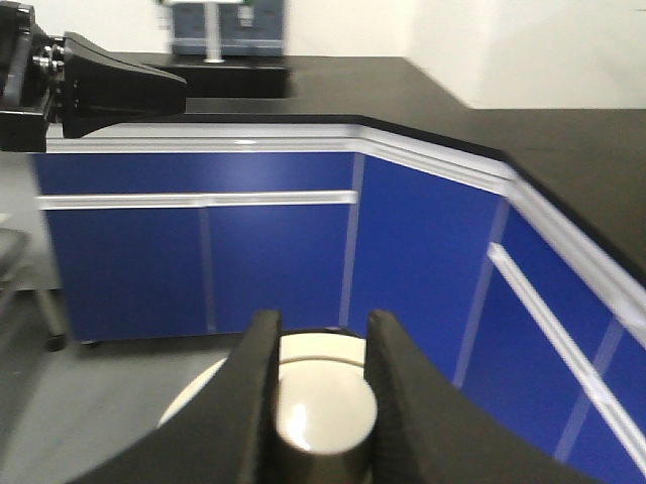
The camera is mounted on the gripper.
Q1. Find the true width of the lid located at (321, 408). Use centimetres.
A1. I'd say 1.8 centimetres.

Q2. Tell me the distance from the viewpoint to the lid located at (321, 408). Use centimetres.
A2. 9.1 centimetres.

